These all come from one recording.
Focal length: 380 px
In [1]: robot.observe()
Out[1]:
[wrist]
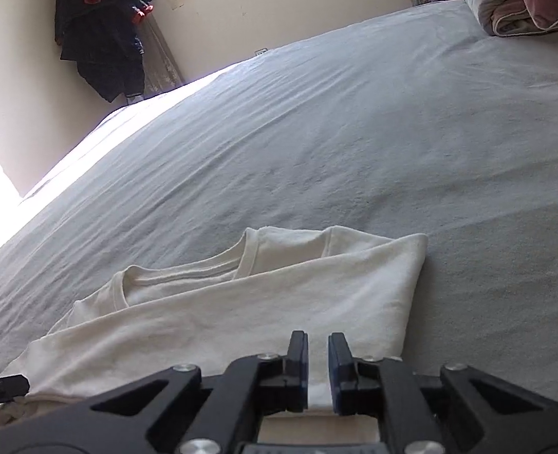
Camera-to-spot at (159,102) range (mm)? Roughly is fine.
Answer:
1354
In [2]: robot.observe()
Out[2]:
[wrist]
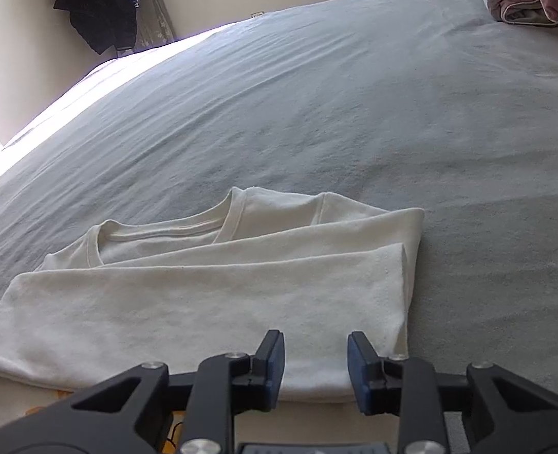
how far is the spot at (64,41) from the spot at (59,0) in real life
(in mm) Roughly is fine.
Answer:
280
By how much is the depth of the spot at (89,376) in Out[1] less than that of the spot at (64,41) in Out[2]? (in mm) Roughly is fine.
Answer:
1625
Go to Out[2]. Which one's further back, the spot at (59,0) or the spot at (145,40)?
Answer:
spot at (145,40)
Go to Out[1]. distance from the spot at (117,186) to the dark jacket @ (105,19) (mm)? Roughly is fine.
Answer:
1852
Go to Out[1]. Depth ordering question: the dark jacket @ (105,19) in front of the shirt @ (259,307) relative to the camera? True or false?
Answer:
False
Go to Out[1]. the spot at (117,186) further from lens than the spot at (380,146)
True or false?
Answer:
True
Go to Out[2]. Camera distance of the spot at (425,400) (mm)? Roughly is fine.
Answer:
69
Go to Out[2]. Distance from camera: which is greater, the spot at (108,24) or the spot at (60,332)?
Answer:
spot at (108,24)
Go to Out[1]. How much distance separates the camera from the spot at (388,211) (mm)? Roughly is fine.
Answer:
285
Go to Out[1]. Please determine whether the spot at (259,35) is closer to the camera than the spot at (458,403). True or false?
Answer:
False
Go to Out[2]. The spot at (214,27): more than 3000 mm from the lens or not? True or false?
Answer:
False
